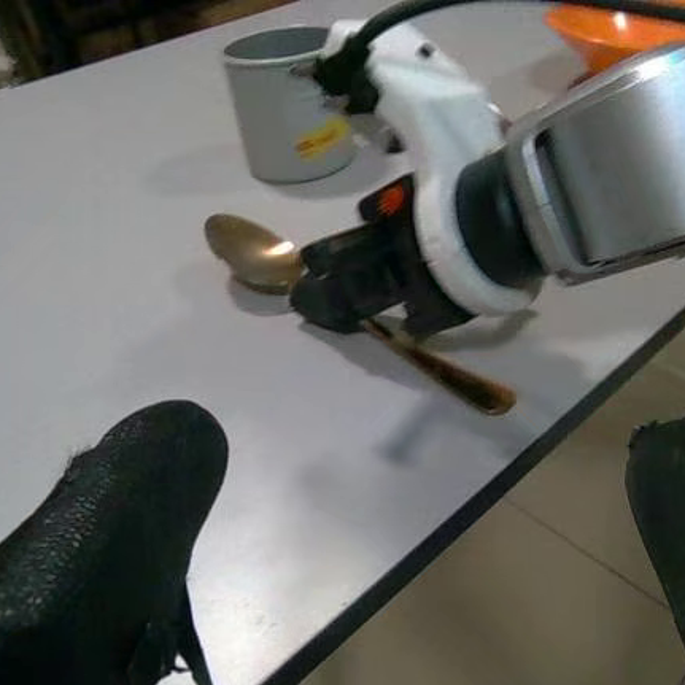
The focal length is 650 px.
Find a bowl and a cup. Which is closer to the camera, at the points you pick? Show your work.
Bowl: at (606, 38), depth ≈ 47.3 cm
Cup: at (297, 142), depth ≈ 40.2 cm
Depths: 40.2 < 47.3
Closer to the camera: cup
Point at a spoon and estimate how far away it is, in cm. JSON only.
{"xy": [263, 261], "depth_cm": 32.3}
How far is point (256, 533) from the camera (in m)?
0.233
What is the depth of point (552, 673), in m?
0.829
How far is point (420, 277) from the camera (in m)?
0.238
